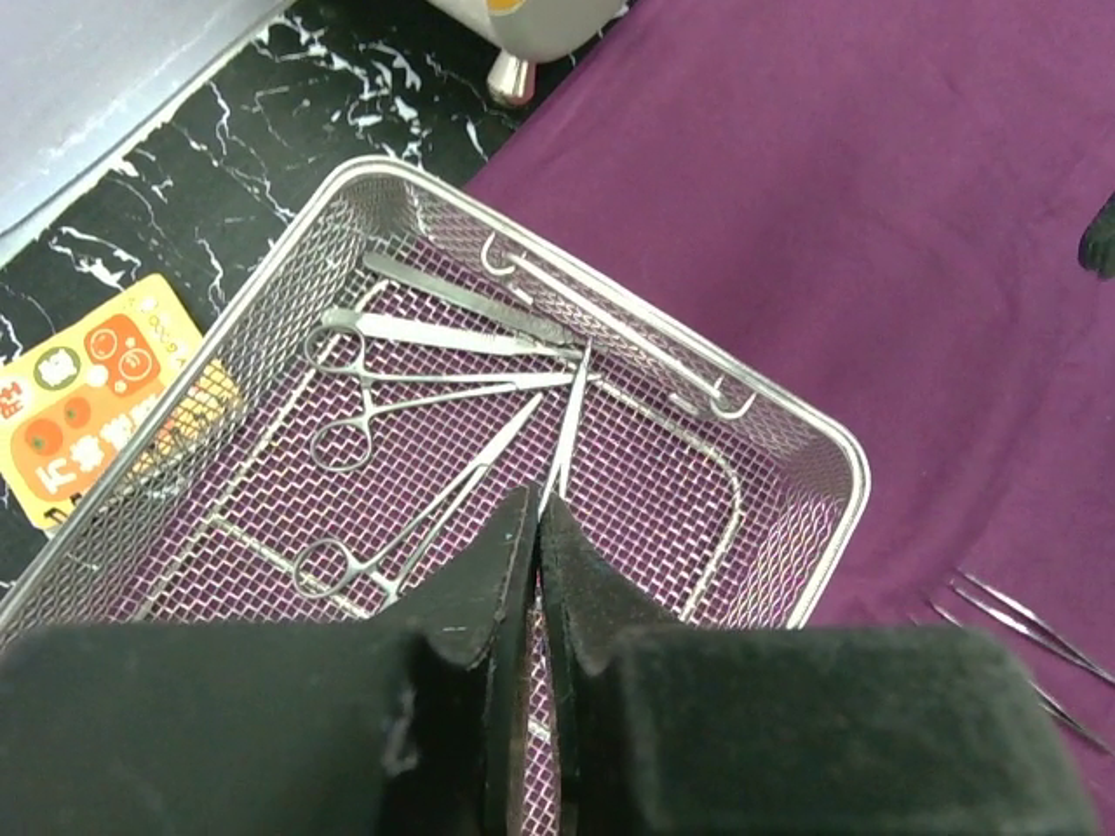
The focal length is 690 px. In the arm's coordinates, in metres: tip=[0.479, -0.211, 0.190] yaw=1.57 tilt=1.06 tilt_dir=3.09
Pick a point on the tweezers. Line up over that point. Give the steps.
Tweezers: pixel (1035, 619)
Spot straight below the gripper: (508, 530)
Error right in the image ≈ 0.255 m
Error up in the image ≈ -0.041 m
Image right, in the arm's axes = (cos(yaw), sin(yaw)) = (cos(1.57), sin(1.57)) = (0.001, 1.000)
Image up, in the arm's axes = (-sin(yaw), cos(yaw)) = (-1.000, 0.001)
Move = error right × image right + error up × image up = 0.255 × (0.001, 1.000) + (-0.041) × (-1.000, 0.001) = (0.041, 0.255) m
Goal = tip + move = (0.479, -0.211) + (0.041, 0.255) = (0.520, 0.044) m
Length of the move = √(0.041² + 0.255²) = 0.258 m
Lined up already (within 0.02 m)? 0.258 ≥ 0.02, so no
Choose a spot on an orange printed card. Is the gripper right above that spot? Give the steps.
Orange printed card: pixel (82, 391)
Spot straight below the gripper: (508, 530)
Error right in the image ≈ -0.197 m
Error up in the image ≈ 0.060 m
Image right, in the arm's axes = (cos(yaw), sin(yaw)) = (cos(1.57), sin(1.57)) = (0.001, 1.000)
Image up, in the arm's axes = (-sin(yaw), cos(yaw)) = (-1.000, 0.001)
Move = error right × image right + error up × image up = -0.197 × (0.001, 1.000) + 0.060 × (-1.000, 0.001) = (-0.060, -0.197) m
Goal = tip + move = (0.479, -0.211) + (-0.060, -0.197) = (0.419, -0.408) m
Length of the move = √((-0.060)² + (-0.197)²) = 0.206 m
Lined up (within 0.02 m)? 0.206 ≥ 0.02, so no
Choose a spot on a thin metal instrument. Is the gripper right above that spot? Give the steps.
Thin metal instrument: pixel (516, 321)
Spot straight below the gripper: (508, 530)
Error right in the image ≈ 0.002 m
Error up in the image ≈ 0.100 m
Image right, in the arm's axes = (cos(yaw), sin(yaw)) = (cos(1.57), sin(1.57)) = (0.001, 1.000)
Image up, in the arm's axes = (-sin(yaw), cos(yaw)) = (-1.000, 0.001)
Move = error right × image right + error up × image up = 0.002 × (0.001, 1.000) + 0.100 × (-1.000, 0.001) = (-0.100, 0.002) m
Goal = tip + move = (0.479, -0.211) + (-0.100, 0.002) = (0.379, -0.209) m
Length of the move = √((-0.100)² + 0.002²) = 0.100 m
Lined up (within 0.02 m)? 0.100 ≥ 0.02, so no
